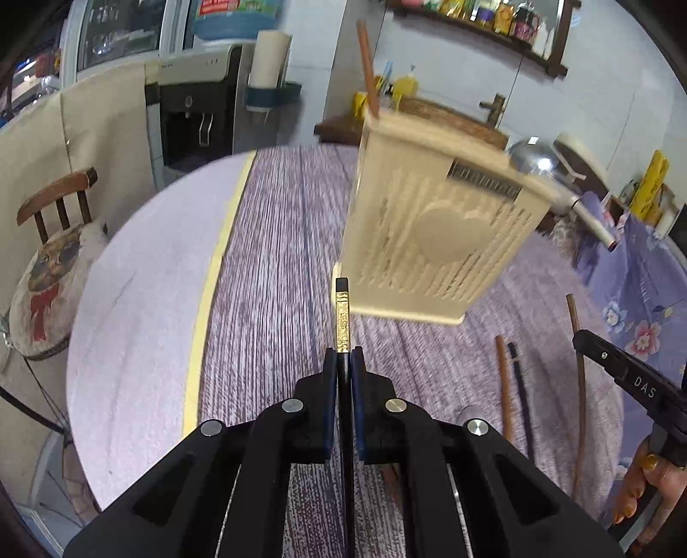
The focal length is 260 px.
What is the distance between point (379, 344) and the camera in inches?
8.36

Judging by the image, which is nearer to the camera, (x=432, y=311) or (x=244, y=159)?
(x=432, y=311)

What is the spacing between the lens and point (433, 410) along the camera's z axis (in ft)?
0.585

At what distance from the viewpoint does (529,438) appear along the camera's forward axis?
165 mm

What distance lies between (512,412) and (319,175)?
1.355 feet

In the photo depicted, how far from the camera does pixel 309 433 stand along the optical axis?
0.069m

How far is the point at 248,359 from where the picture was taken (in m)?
0.180

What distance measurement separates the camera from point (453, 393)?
19.0cm

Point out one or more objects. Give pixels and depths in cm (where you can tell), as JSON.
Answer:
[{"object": "black chopstick", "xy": [524, 398], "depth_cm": 19.4}, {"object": "gold band", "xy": [342, 316]}, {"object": "wooden chair", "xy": [59, 189]}, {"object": "cream utensil basket", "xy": [434, 241], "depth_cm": 16.7}]

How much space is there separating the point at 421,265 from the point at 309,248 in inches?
5.16

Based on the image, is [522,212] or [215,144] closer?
[522,212]

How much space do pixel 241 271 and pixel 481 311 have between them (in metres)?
0.251

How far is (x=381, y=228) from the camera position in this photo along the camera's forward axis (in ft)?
0.533

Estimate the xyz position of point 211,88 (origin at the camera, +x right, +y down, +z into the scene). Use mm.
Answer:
(-341, -514, 467)

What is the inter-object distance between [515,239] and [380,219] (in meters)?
0.104

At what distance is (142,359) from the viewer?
0.511 feet

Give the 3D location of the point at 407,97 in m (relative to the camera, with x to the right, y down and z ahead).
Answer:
(0.192, -0.583, 0.635)

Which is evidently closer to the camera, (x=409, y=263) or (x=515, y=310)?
(x=409, y=263)
